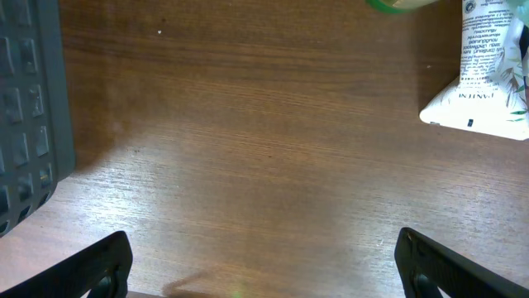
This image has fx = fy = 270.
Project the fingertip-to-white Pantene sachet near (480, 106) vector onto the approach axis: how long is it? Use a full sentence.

Ignoring sideways offset, the white Pantene sachet near (480, 106) is ahead of the fingertips along the approach axis by 12.4 centimetres.

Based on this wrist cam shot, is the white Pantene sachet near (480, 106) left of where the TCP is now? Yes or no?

No.

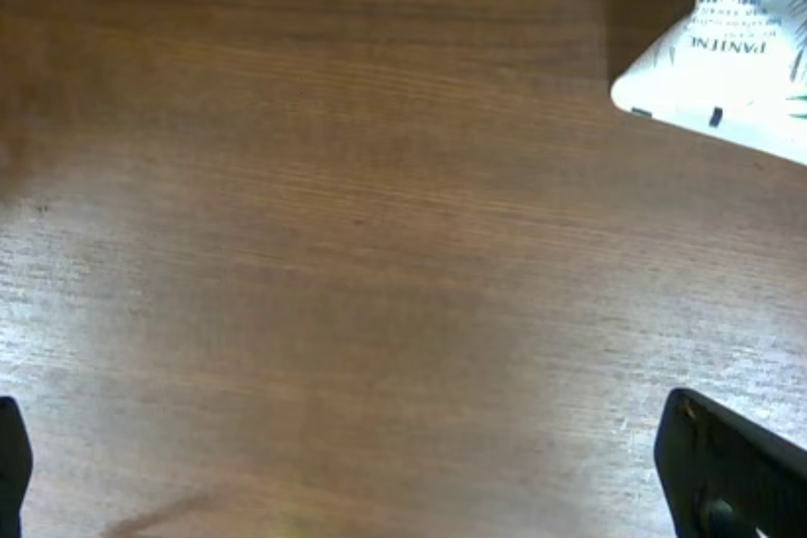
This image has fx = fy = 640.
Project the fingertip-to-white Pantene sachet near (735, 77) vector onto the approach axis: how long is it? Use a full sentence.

Ignoring sideways offset, the white Pantene sachet near (735, 77) is ahead of the fingertips along the approach axis by 13.1 centimetres.

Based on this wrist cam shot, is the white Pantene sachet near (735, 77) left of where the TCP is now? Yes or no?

No.

